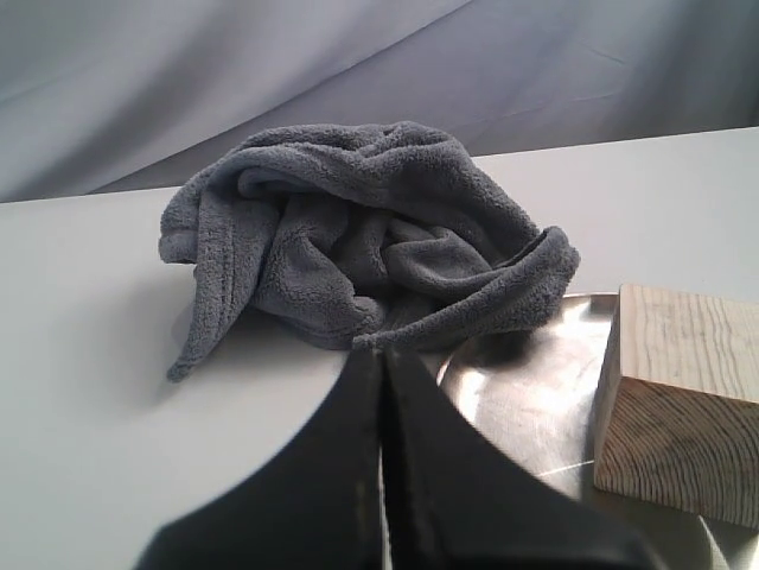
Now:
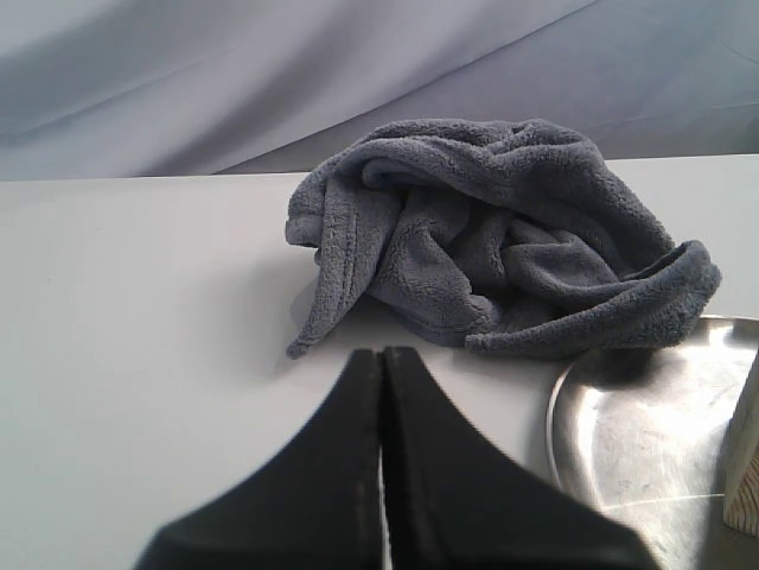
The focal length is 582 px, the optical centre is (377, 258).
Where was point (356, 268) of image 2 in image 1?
[236, 282]
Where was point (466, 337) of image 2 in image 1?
[353, 339]
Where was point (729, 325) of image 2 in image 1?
[587, 302]
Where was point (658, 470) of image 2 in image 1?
[535, 445]
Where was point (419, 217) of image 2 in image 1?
[297, 224]
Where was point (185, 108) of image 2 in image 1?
[50, 125]
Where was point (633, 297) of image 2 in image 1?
[502, 284]
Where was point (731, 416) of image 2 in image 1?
[596, 385]
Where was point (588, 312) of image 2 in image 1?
[463, 303]
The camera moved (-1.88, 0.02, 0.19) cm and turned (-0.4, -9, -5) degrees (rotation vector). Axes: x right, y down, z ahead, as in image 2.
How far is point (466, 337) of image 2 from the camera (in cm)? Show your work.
Same point in image 1: (353, 339)
Lens distortion: small
Without the rotation = (353, 339) rotated by (0.4, 9, 5) degrees = (438, 337)
Disparity in x = 438 - 466 = -28 px
Pixels from centre = 438 - 377 = 61 px
Depth = (focal length * move right - pixels from centre * move ahead) / disparity = (582 * (-1.88) - 61 * 0.19) / (-28) = (-1094.16 - 11.59) / (-28) = -1105.75 / (-28) = 39.5 cm
